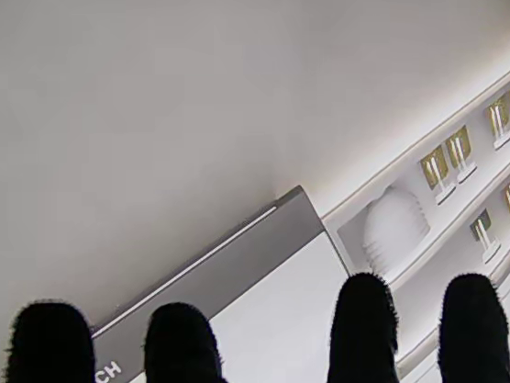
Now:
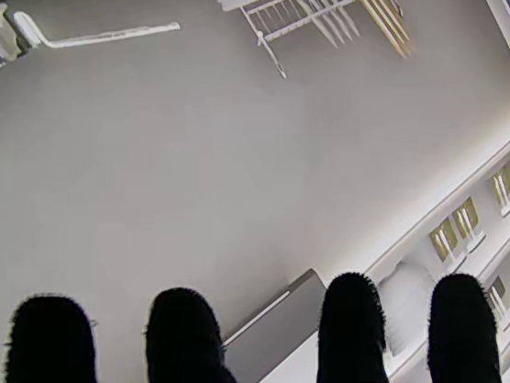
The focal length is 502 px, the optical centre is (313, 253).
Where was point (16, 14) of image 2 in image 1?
out of view
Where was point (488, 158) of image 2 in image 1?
[486, 87]
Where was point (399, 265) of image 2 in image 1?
[387, 190]
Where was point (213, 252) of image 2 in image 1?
[198, 161]
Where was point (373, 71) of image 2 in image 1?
out of view
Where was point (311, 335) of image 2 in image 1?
[294, 253]
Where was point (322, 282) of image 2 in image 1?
[308, 200]
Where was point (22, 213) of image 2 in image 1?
out of view
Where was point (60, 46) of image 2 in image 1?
out of view
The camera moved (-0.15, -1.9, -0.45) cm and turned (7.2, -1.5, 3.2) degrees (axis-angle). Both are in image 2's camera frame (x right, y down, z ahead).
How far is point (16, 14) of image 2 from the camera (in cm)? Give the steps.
In image 1: out of view, so can't triangulate
Estimated depth ≈ 40.4 cm
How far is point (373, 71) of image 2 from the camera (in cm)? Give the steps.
In image 1: out of view, so can't triangulate
Estimated depth ≈ 57.8 cm
